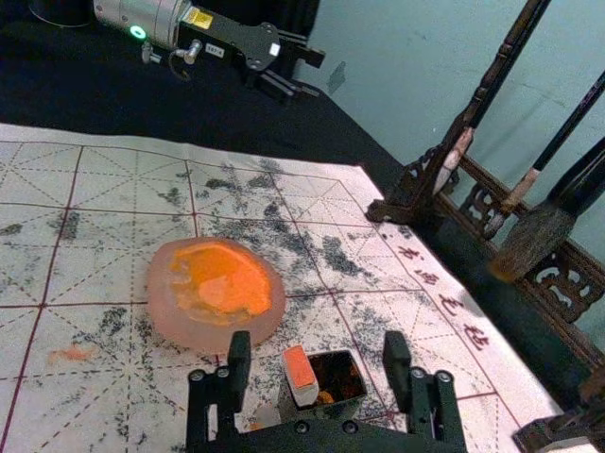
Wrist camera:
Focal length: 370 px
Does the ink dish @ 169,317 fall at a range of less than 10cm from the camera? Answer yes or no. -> no
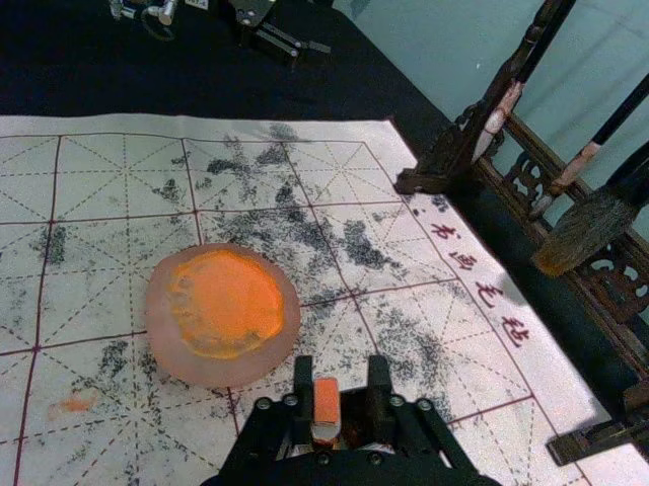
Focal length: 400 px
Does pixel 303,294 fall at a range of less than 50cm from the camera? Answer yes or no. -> yes
